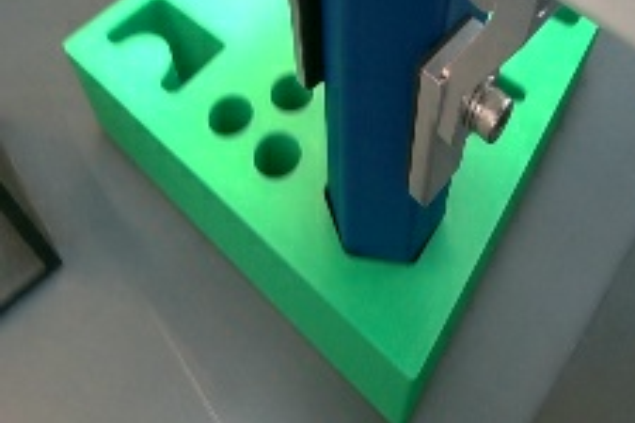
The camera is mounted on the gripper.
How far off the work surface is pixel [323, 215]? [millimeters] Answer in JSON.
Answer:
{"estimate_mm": 49}
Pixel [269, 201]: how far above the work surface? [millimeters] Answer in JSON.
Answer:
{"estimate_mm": 48}
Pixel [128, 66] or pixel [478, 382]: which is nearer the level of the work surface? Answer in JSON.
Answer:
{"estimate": "pixel [478, 382]"}
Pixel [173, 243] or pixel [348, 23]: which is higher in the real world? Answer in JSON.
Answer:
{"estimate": "pixel [348, 23]"}
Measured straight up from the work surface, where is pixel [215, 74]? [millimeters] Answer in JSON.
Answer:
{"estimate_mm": 48}
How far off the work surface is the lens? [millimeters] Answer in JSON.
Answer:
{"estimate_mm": 204}
